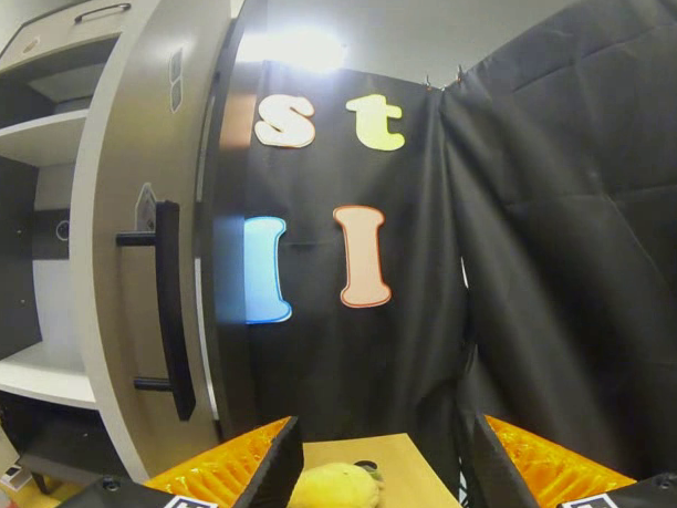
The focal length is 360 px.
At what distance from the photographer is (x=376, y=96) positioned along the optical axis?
1.145 metres

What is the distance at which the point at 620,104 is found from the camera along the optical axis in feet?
1.658

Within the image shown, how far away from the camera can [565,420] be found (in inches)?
24.09

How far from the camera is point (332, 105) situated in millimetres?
1079

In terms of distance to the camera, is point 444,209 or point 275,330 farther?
point 444,209

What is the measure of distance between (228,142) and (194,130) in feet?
0.340

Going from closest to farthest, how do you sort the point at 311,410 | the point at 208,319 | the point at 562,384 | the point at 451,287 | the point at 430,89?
the point at 208,319 < the point at 562,384 < the point at 311,410 < the point at 451,287 < the point at 430,89

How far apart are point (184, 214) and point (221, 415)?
28.3cm

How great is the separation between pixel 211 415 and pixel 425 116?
1.224 metres

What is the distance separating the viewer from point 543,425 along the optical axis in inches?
26.20

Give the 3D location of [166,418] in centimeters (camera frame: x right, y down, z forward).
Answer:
(-13.6, 13.7, 21.9)

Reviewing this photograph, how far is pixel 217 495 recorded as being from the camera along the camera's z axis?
0.257 ft

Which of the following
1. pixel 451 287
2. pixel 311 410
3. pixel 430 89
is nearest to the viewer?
pixel 311 410

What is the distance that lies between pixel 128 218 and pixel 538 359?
0.874 meters

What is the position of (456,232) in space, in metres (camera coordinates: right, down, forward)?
(0.365, -0.077, 1.059)

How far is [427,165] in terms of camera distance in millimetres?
1129

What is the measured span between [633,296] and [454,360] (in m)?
0.618

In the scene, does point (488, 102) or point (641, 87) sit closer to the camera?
point (641, 87)

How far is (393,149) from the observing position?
1100 mm

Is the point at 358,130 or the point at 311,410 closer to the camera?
the point at 311,410

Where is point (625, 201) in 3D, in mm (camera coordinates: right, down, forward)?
(560, -129, 526)

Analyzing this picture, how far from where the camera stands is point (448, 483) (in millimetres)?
933

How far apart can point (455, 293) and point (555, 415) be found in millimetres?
511
